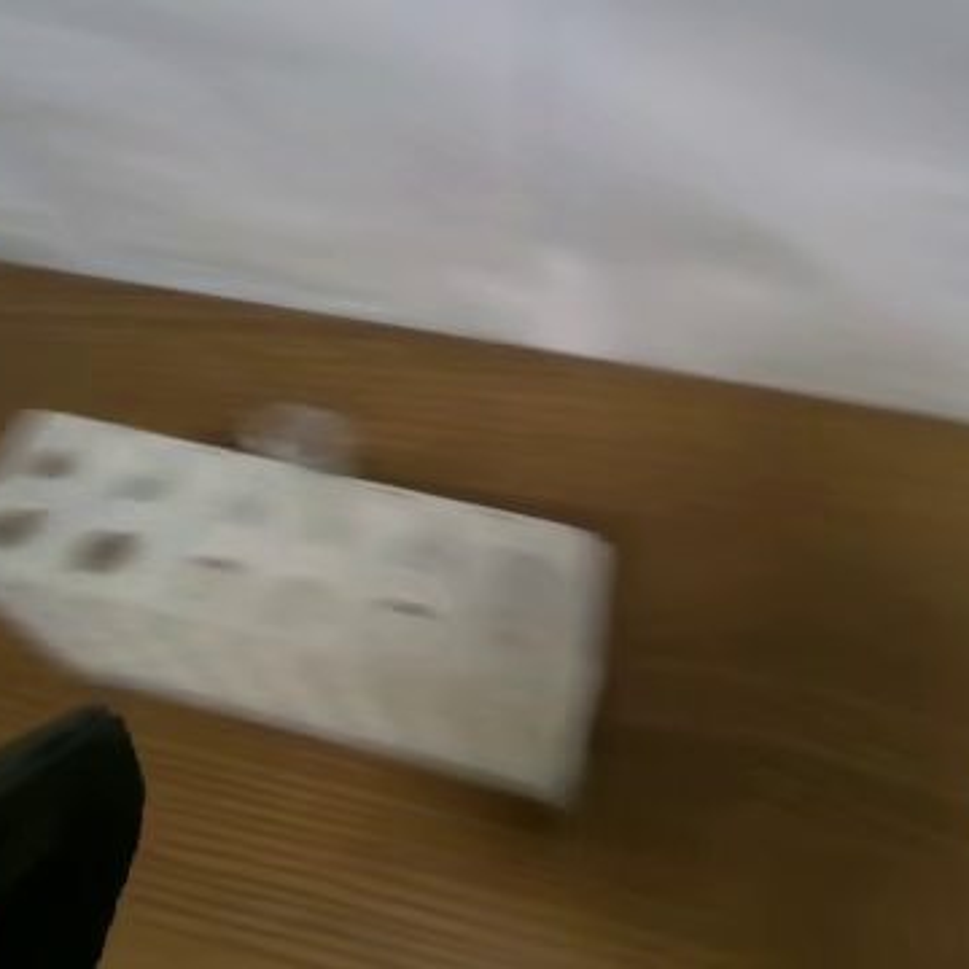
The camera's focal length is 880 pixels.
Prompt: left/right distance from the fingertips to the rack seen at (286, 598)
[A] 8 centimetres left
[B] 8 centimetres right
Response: A

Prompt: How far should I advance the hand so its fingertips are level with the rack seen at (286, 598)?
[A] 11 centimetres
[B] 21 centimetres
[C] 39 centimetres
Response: A

